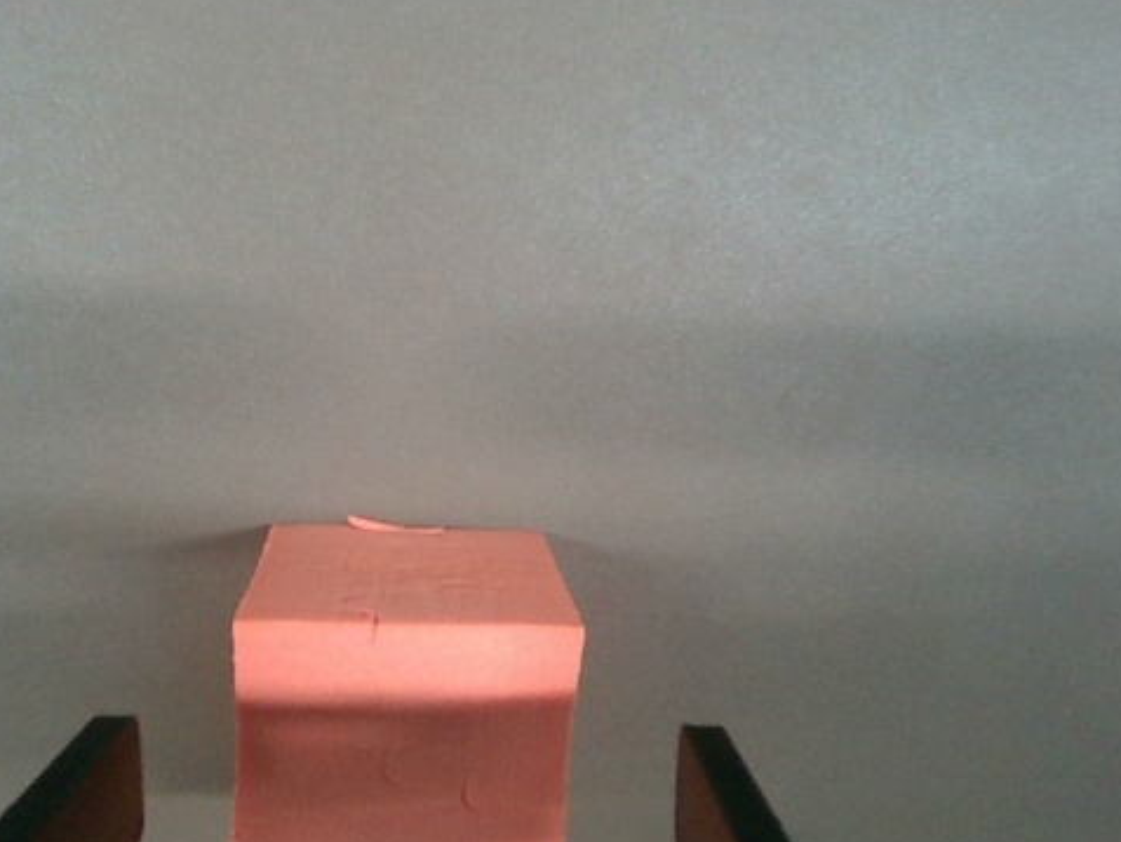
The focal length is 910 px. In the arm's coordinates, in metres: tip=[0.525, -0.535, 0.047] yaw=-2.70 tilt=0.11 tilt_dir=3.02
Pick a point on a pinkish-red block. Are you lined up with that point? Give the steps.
Pinkish-red block: at (405, 657)
Where the gripper would land: (410, 775)
Gap right in the image ~ 0.000 m
Gap up in the image ~ 0.025 m
Image right, in the arm's axes = (cos(yaw), sin(yaw)) = (cos(-2.70), sin(-2.70)) = (-0.904, -0.427)
Image up, in the arm's axes = (-sin(yaw), cos(yaw)) = (0.427, -0.904)
Move = gap right * image right + gap up * image up = 0.000 * (-0.904, -0.427) + 0.025 * (0.427, -0.904) = (0.011, -0.023) m
Target = tip + move = (0.525, -0.535) + (0.011, -0.023) = (0.536, -0.558) m
Distance to move = sqrt(0.011**2 + (-0.023)**2) = 0.025 m
Lined up (within 0.02 m)? 0.025 >= 0.02, so no
